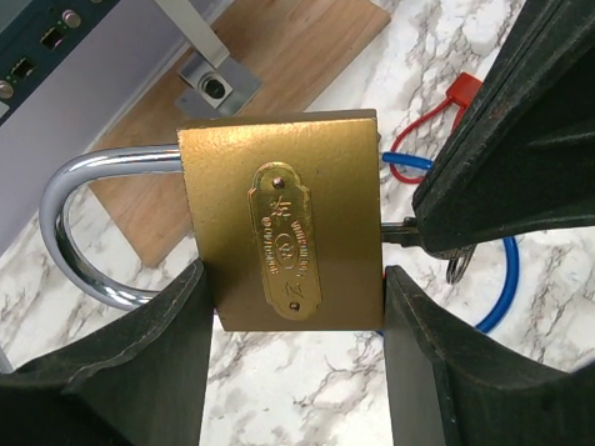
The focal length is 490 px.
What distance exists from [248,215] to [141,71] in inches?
27.13

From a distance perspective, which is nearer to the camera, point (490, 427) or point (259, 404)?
point (490, 427)

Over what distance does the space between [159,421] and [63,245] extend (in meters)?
0.081

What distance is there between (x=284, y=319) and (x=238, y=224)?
33mm

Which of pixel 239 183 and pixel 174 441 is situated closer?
pixel 174 441

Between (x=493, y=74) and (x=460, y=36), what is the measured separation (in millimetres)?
515

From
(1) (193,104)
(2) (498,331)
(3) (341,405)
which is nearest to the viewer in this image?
(2) (498,331)

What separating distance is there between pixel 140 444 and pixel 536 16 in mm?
114

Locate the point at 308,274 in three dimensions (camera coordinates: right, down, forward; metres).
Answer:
(0.003, 0.014, 0.134)

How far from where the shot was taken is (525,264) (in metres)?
0.465

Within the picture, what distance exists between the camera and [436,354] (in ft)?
0.259

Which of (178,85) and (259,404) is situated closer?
(259,404)

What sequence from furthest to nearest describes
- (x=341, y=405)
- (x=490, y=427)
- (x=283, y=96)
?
(x=283, y=96) → (x=341, y=405) → (x=490, y=427)

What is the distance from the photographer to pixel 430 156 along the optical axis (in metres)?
0.537

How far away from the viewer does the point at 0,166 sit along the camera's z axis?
0.688 m

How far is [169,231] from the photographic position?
0.629 metres

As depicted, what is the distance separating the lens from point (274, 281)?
0.450 ft

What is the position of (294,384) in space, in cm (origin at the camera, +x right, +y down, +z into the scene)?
(-0.3, 16.9, 51.8)

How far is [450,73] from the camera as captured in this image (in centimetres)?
55.9

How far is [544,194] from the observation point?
0.373 feet

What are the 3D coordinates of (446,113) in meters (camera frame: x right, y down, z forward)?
(0.170, -0.125, 0.545)

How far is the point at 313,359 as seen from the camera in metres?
0.519

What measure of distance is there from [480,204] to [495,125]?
0.069 ft
